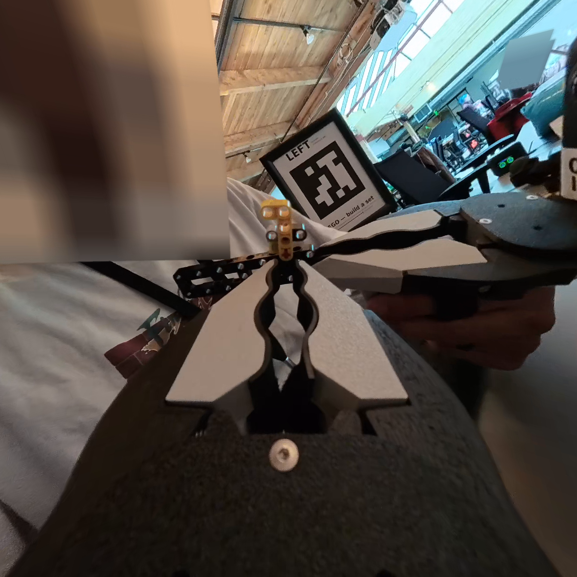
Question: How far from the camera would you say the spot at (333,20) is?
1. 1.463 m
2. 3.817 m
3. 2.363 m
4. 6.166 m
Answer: 2. 3.817 m

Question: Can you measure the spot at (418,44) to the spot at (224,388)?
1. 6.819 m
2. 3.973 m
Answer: 1. 6.819 m

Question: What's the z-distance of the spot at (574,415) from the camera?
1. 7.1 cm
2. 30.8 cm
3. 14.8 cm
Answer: 3. 14.8 cm

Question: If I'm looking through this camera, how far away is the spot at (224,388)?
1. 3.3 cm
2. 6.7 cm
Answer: 2. 6.7 cm

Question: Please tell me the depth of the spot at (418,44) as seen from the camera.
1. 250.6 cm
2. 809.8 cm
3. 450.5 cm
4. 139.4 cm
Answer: 3. 450.5 cm

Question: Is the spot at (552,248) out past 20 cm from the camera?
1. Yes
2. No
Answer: 2. No

